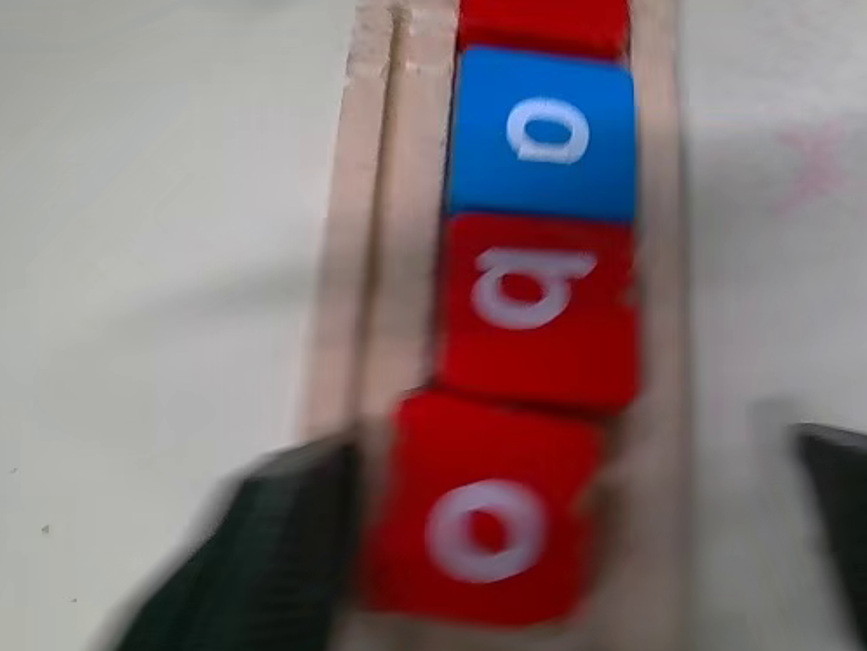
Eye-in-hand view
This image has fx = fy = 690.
the blue block width: 3.1 centimeters
